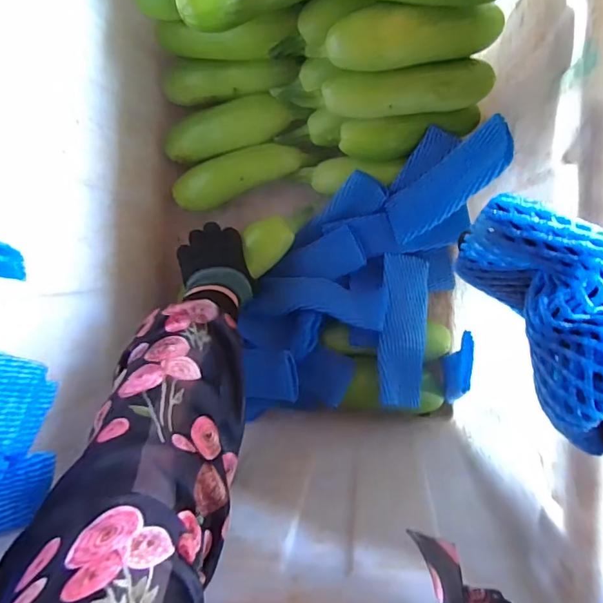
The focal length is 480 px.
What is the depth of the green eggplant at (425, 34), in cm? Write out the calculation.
Endpoints: (326, 38), (498, 38)
True size ≈ 17.6 cm
Apparent size = 498 − 326 = 172 px
Distance from the camera = focal length × true size / apparent size = 480 × 17.6 / 172 = 49.1 cm
